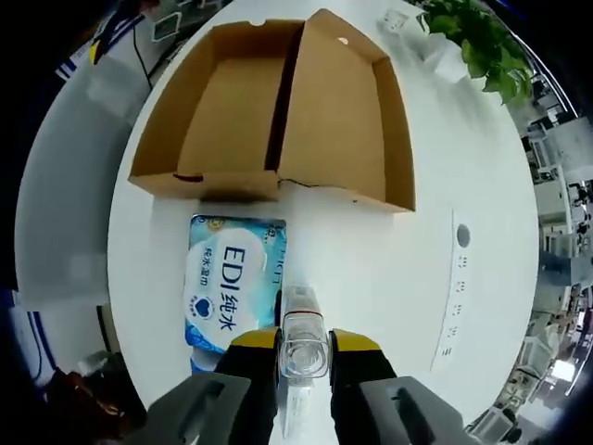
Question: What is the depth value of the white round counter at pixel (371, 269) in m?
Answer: 0.24 m.

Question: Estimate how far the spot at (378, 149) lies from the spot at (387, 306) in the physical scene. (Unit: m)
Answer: Around 0.21 m, point to point.

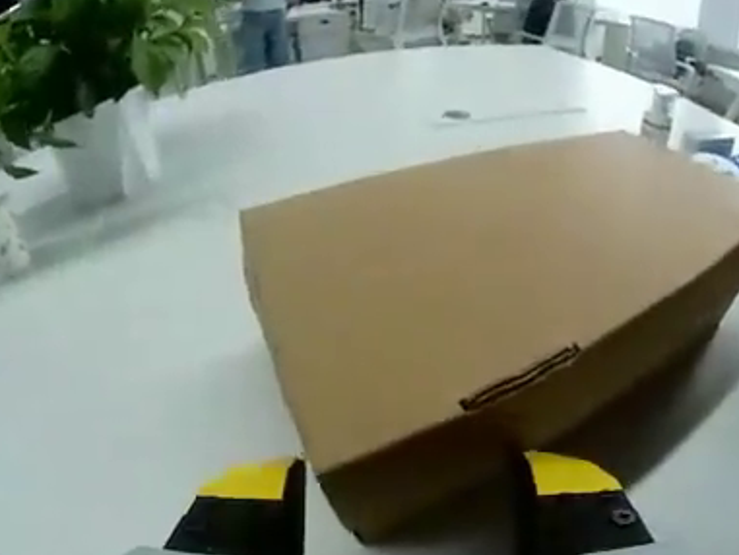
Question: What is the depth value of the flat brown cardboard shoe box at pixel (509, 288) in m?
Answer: 0.13 m.

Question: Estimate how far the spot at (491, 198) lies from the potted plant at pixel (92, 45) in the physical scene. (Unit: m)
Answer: Around 0.43 m, point to point.

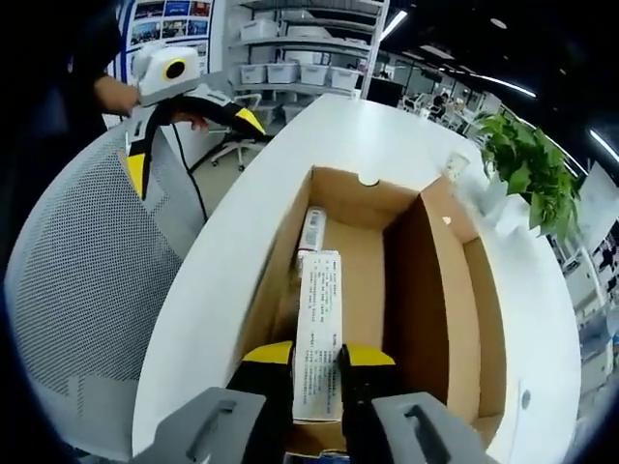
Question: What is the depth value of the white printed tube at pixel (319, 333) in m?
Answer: 0.11 m.

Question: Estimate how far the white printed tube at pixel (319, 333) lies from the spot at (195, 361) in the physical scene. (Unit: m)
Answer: Around 0.16 m, point to point.

